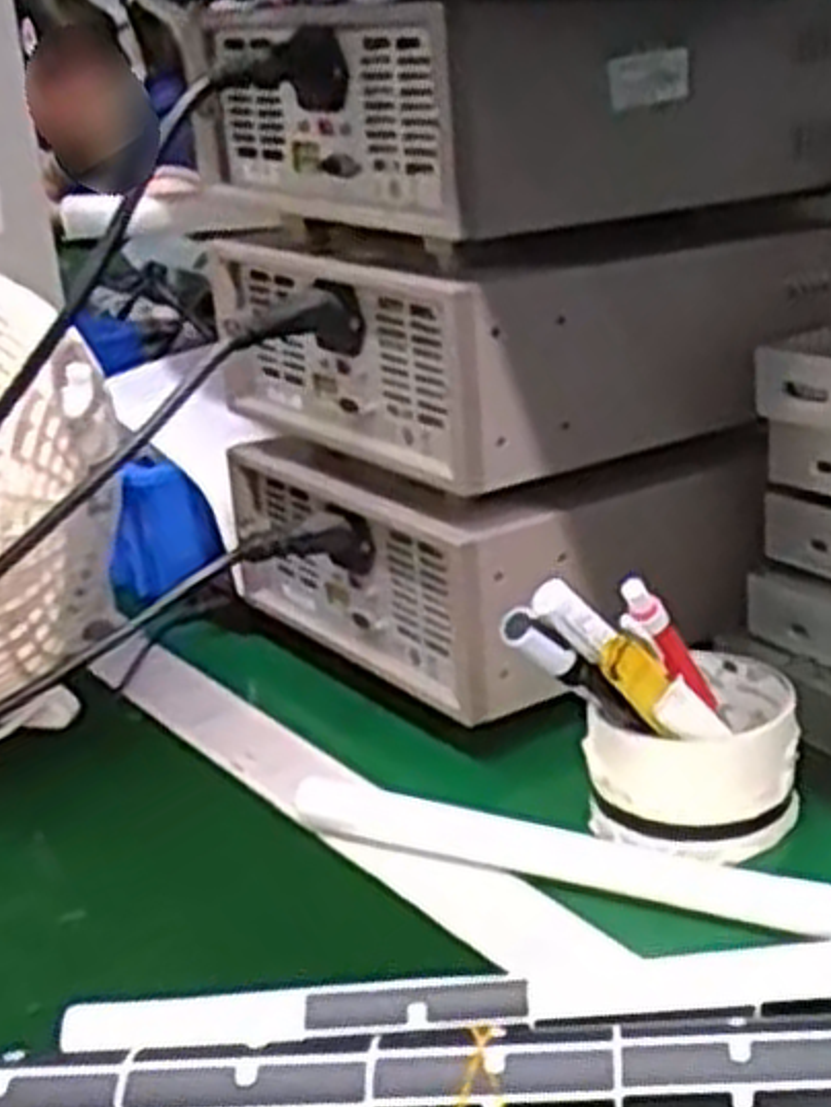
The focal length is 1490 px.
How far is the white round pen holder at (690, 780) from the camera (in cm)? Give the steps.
Edge pixels: (581, 756), (799, 756)
Physical size ≈ 9.0 cm
Size in pixels = 799 − 581 = 218 px
Distance from the camera = focal length × physical size / size in pixels = 1490 × 9.0 / 218 = 61.5 cm
